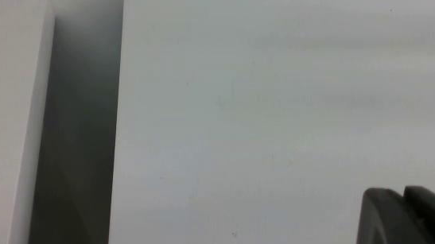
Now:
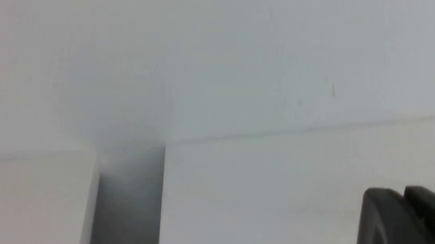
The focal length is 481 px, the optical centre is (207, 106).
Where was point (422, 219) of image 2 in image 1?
on the gripper
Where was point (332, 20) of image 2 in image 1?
out of view
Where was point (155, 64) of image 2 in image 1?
out of view
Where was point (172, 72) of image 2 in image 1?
out of view
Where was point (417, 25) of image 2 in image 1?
out of view
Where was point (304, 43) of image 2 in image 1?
out of view
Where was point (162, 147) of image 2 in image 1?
out of view
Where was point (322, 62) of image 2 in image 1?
out of view
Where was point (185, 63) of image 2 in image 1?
out of view
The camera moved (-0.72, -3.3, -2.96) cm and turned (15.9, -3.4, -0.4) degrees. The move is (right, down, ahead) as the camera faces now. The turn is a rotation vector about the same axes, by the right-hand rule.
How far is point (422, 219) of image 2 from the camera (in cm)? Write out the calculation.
In image 1: it moves with the camera, so can't triangulate
Depth ≈ 9.4 cm
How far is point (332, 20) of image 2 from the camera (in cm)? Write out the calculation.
In image 1: out of view, so can't triangulate
Depth ≈ 53.9 cm
